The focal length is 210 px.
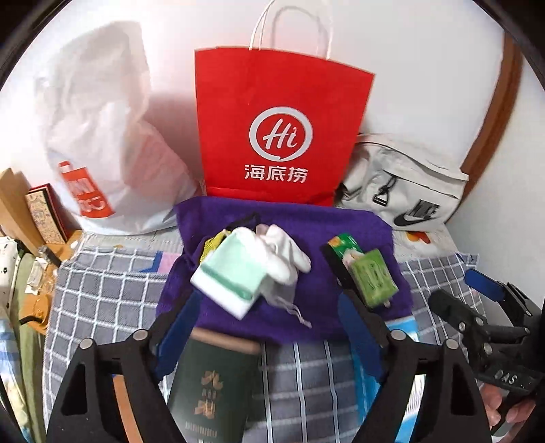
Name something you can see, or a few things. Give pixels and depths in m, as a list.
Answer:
- purple towel [341, 225]: 0.365 m
- mint green cloth [232, 276]: 0.229 m

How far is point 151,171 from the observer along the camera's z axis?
0.780 feet

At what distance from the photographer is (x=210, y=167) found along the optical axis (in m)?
0.302

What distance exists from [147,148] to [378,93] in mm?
414

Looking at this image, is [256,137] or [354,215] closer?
[256,137]

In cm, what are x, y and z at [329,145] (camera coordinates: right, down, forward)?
(8.7, -13.2, 27.2)

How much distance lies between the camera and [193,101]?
0.969 ft

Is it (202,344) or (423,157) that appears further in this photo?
(423,157)

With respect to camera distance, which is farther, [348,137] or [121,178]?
[348,137]

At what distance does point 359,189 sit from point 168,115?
38.8cm

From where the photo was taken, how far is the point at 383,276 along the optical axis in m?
0.271

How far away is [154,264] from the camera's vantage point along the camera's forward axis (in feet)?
0.942

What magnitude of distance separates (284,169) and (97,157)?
0.847 ft

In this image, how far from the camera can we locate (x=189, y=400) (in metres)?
0.141

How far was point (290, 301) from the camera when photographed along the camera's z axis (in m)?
0.267

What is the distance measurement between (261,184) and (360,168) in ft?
0.611

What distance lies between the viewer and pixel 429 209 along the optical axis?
345 mm

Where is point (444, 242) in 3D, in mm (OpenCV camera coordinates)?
(463, 14, 411)
